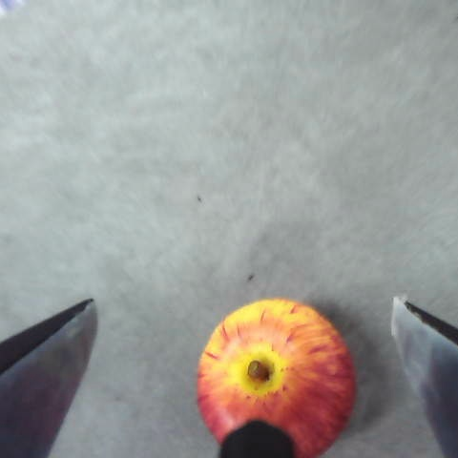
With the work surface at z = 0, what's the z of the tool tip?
The tips are 11.8 centimeters up.
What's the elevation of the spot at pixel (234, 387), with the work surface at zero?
It's 6.2 centimeters up.
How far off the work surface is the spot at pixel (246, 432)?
It's 11.1 centimeters up.
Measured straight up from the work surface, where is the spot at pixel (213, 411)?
Its height is 5.7 centimeters.
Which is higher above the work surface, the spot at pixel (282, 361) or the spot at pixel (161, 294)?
The spot at pixel (282, 361) is higher.
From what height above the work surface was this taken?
It's 24.6 centimeters up.
